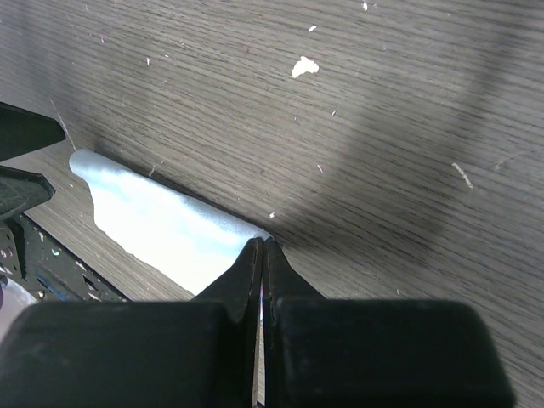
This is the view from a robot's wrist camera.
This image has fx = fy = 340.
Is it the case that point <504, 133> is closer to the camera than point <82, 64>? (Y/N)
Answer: Y
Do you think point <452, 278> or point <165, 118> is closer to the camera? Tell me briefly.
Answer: Point <452, 278> is nearer.
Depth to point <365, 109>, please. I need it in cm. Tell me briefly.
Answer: 11.3 cm.
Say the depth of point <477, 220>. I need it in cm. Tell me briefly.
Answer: Depth: 10.6 cm.
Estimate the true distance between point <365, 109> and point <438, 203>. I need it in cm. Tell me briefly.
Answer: The distance is about 4.0 cm.
